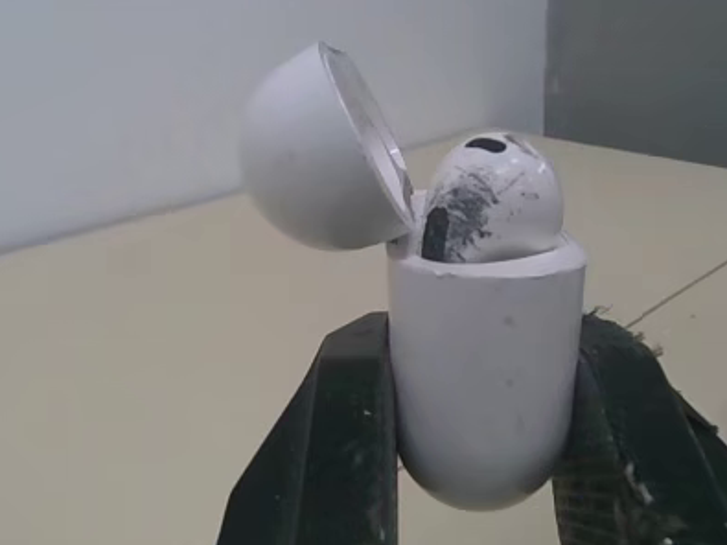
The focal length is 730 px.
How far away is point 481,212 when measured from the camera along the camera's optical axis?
2.75 inches

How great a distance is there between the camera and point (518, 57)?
84.2 cm

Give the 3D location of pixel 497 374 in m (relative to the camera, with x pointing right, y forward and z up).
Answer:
(0.013, 0.070, -0.010)

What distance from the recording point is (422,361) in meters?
0.07

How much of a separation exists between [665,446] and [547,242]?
0.073 feet

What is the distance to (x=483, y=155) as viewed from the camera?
0.07 metres

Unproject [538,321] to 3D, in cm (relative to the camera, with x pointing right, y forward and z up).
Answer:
(1.7, 6.9, -0.5)

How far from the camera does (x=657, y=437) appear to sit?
6.3cm

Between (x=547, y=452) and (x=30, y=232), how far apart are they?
56.2 cm

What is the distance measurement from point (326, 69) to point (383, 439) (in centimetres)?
3.4

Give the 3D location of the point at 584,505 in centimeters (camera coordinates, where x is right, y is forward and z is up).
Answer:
(2.2, 6.9, -2.3)

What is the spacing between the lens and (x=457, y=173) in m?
0.07

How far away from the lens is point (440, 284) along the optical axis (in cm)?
6.9

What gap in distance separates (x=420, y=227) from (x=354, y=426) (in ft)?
0.07

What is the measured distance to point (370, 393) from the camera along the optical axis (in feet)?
0.23

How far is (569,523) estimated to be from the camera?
0.244 feet
